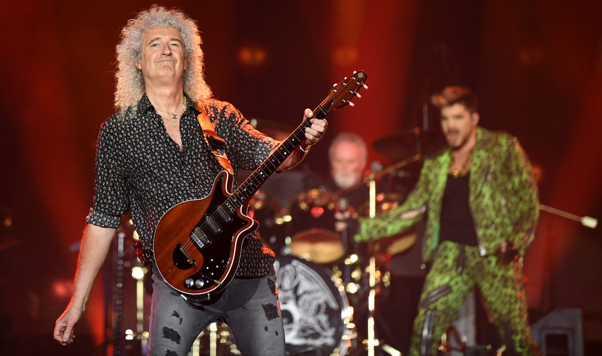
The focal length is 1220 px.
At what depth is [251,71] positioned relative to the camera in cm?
1594

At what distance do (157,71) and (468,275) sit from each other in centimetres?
779

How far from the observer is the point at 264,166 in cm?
545

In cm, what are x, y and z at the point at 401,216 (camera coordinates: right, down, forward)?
(116, 45, 1412)

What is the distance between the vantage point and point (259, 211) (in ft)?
45.4

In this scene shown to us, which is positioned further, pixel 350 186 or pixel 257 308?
pixel 350 186

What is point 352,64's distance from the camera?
15.9 metres

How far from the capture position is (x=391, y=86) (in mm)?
15820

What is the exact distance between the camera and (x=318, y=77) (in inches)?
632

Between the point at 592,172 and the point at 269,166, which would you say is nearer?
the point at 269,166

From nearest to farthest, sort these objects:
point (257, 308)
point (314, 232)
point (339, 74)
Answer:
point (257, 308)
point (314, 232)
point (339, 74)

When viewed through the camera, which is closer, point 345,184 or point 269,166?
point 269,166

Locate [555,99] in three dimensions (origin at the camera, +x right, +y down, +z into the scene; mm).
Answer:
(3197, -985, 15344)

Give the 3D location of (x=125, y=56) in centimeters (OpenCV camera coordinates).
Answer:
(-87, -60, 606)

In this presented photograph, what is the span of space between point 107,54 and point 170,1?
3.86 feet

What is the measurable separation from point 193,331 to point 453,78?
10.0 metres

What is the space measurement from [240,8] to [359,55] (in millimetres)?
1661

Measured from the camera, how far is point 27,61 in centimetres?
1496

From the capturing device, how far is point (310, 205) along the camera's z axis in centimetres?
1391

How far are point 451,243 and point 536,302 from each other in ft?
7.12

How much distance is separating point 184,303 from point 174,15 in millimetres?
1571

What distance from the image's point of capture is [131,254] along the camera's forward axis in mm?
13359

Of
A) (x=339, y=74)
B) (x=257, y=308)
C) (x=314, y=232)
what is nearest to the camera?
(x=257, y=308)
